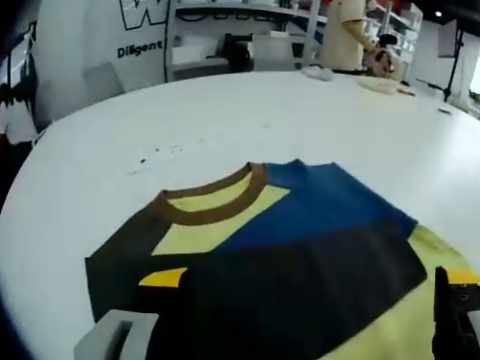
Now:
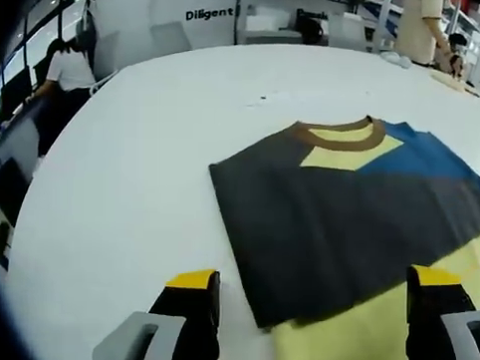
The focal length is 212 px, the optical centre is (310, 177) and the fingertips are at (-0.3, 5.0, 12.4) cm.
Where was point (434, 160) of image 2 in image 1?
[330, 205]
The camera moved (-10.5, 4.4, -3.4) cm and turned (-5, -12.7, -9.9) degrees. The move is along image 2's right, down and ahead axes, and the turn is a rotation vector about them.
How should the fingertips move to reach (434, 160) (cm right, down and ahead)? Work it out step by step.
In image 1: (330, 205)
Lens distortion: too large to triangulate
Depth ≈ 26.0 cm
Right of the camera ≈ 17.4 cm
Down from the camera ≈ -2.5 cm
Offset = (right, down, depth) - fingertips = (17.4, -2.5, 26.0) - (-0.3, 5.0, 12.4) = (17.7, -7.5, 13.6) cm
Between the fingers? no
